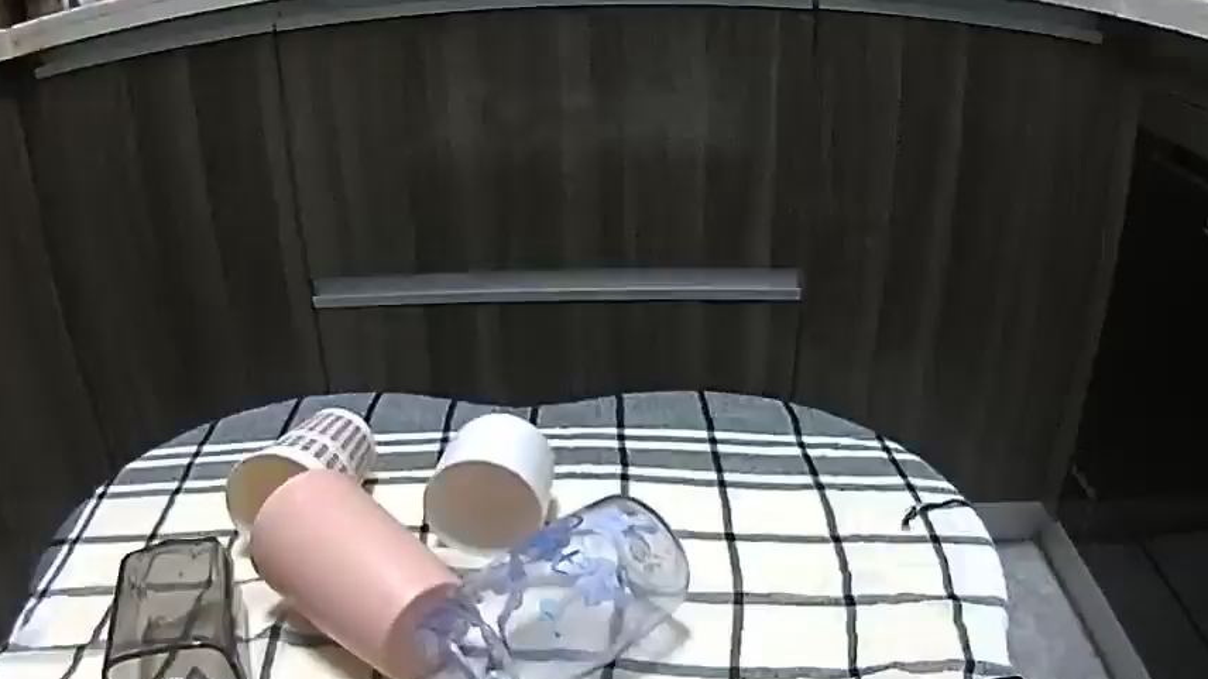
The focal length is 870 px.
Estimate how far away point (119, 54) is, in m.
0.85
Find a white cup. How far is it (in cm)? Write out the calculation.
Pixel: (491, 480)
Edges: (428, 479), (553, 485)
Size in pixels = √((553 - 428)² + (485 - 479)²) = 125 px
Real size ≈ 6.8 cm
Distance = focal length × real size / size in pixels = 870 × 6.8 / 125 = 47.3 cm
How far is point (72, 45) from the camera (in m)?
0.84
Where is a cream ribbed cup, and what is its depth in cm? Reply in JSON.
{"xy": [301, 466], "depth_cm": 46.1}
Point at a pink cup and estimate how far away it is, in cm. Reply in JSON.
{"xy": [357, 579], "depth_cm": 39.6}
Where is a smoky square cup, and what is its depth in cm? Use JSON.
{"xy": [174, 628], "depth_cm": 37.1}
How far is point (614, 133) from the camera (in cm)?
91.7
